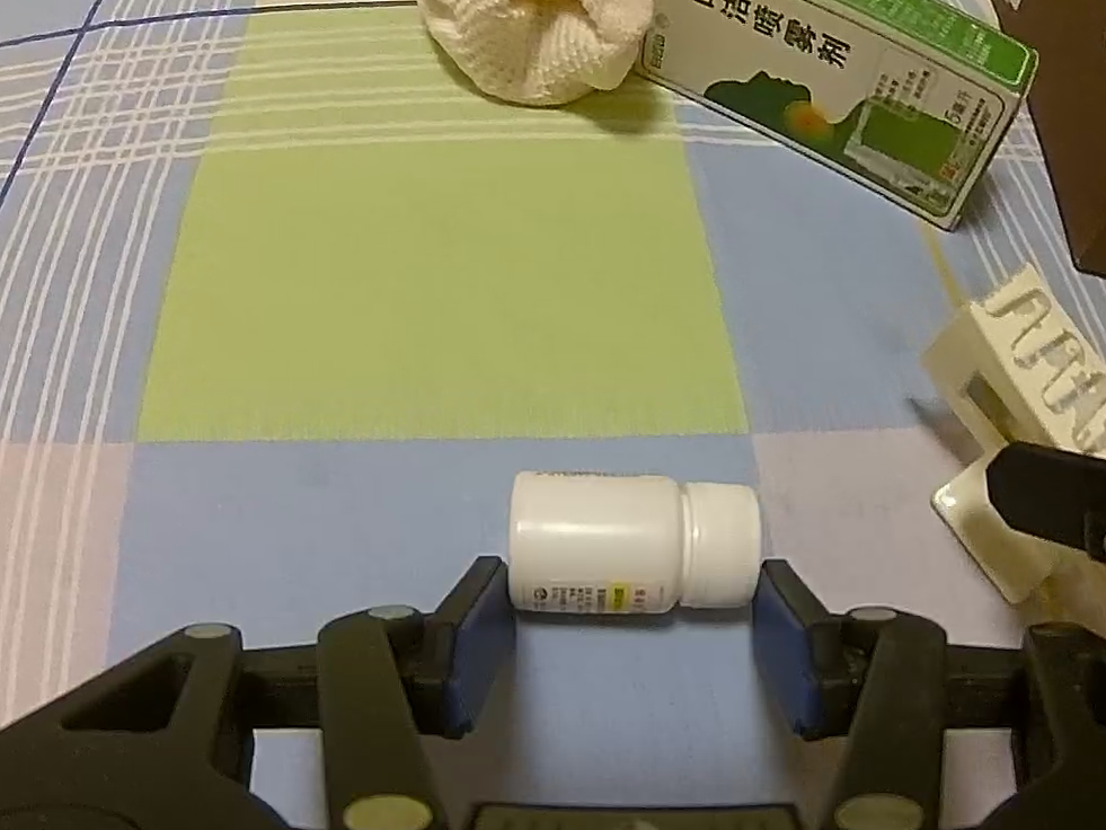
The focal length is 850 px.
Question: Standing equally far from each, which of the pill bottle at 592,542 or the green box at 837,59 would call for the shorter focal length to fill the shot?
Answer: the green box

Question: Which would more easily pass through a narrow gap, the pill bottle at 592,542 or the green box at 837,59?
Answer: the pill bottle

